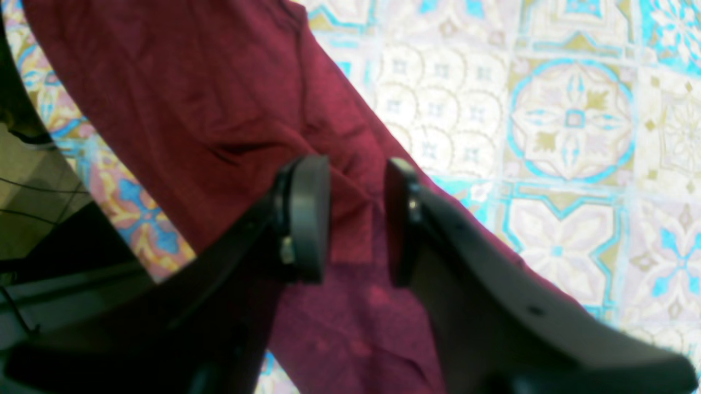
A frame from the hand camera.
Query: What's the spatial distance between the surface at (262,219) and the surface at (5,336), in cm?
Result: 23 centimeters
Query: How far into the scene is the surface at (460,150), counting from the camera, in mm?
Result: Its depth is about 201 millimeters.
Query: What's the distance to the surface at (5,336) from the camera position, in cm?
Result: 18 centimeters.
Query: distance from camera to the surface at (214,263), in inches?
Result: It's roughly 3 inches from the lens.
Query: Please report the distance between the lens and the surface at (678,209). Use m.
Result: Maybe 0.20 meters.
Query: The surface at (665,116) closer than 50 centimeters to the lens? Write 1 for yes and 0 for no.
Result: 1
